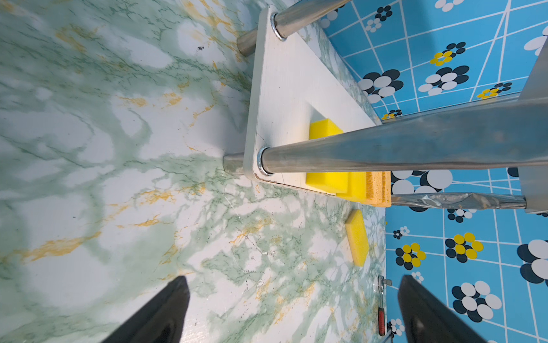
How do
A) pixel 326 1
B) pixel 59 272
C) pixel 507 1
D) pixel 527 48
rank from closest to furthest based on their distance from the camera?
pixel 59 272, pixel 326 1, pixel 507 1, pixel 527 48

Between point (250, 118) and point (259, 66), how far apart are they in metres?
0.057

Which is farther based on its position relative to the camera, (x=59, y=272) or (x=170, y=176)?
(x=170, y=176)

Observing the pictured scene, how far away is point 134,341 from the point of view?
0.072 meters

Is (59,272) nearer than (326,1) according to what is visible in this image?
Yes

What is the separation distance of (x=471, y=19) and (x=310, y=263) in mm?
629

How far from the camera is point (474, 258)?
2.074 ft

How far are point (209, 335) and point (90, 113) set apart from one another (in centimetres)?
23.0

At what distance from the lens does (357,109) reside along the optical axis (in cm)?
45.1

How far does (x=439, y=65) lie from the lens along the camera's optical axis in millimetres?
584

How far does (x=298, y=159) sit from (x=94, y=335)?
0.201m

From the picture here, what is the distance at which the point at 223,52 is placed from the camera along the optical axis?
277 mm

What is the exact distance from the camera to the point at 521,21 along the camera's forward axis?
43.1 cm

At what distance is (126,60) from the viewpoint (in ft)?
0.657

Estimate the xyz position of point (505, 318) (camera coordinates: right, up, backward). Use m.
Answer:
(0.651, -0.389, -0.563)

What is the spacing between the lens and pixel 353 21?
19.93 inches

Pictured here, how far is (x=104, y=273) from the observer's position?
18.5 centimetres

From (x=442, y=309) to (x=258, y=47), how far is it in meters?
0.257

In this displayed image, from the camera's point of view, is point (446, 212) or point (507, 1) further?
point (446, 212)

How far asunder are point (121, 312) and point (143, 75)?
0.191m

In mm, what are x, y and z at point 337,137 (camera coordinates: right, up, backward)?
(53, 27, -172)

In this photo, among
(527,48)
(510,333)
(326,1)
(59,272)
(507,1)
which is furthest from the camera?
(510,333)

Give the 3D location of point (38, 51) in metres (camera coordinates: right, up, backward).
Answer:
(-0.163, 0.078, -0.163)
